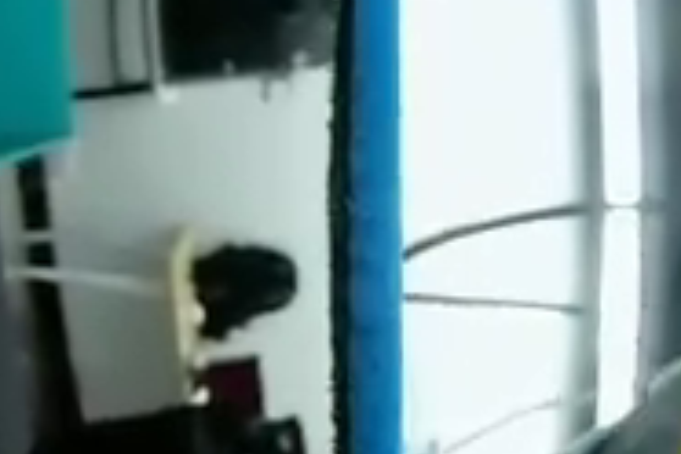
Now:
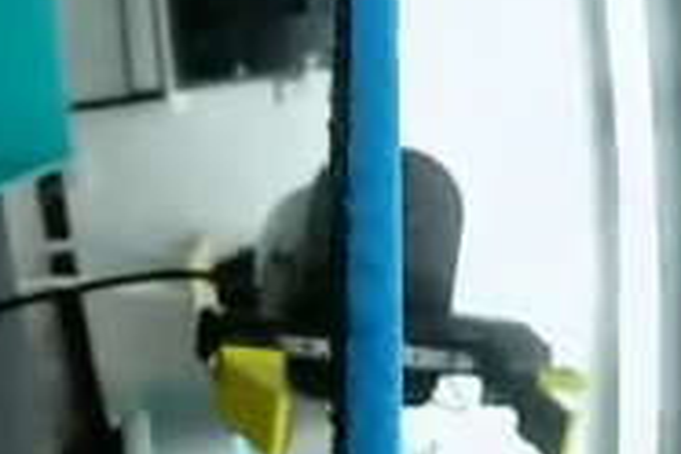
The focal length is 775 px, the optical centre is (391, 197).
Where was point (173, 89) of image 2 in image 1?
[161, 82]
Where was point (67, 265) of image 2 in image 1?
[45, 256]
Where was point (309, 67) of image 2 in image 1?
[297, 66]
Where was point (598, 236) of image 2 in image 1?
[581, 246]
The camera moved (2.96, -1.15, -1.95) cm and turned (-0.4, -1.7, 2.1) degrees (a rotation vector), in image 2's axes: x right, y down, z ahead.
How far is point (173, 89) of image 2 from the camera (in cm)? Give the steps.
Same point in image 1: (161, 82)
Lens distortion: too large to triangulate
Estimated depth ≈ 261.4 cm
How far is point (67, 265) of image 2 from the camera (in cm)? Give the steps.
Same point in image 1: (45, 256)
Lens distortion: too large to triangulate
Estimated depth ≈ 307.4 cm
